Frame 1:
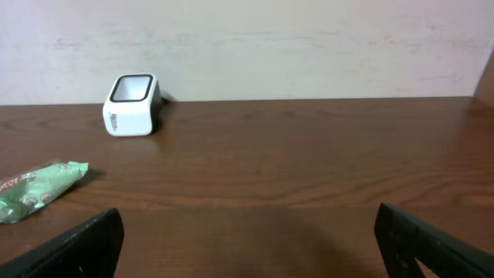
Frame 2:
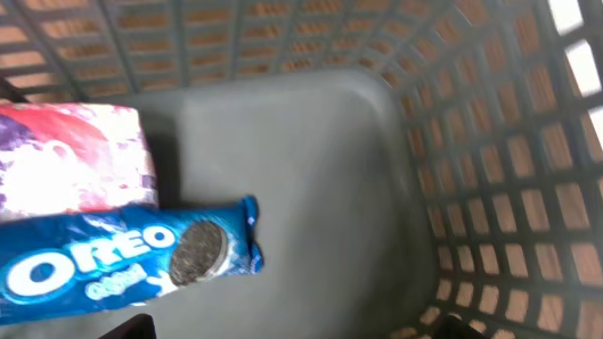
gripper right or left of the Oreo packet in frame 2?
Right.
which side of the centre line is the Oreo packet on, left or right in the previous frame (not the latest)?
Left.
